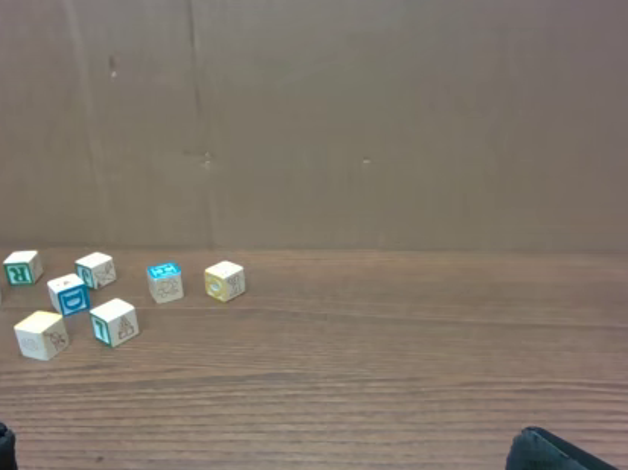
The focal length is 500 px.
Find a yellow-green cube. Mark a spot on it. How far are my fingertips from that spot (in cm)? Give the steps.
Where the fingertips would meet: at (272, 451), depth ~ 9.5 cm
Yellow-green cube: at (41, 333), depth ~ 43.0 cm
Forward = object depth - fingertip depth = 43.0 - 9.5 = 33.5 cm
Right of the fingertips ~ -20.3 cm
Down from the fingertips ~ 2.1 cm
Distance = sqrt(forward**2 + right**2 + down**2) = sqrt(33.5**2 + (-20.3)**2 + 2.1**2) = 39.2 cm
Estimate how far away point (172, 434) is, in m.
0.354
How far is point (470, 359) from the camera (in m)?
0.419
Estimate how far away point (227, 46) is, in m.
0.551
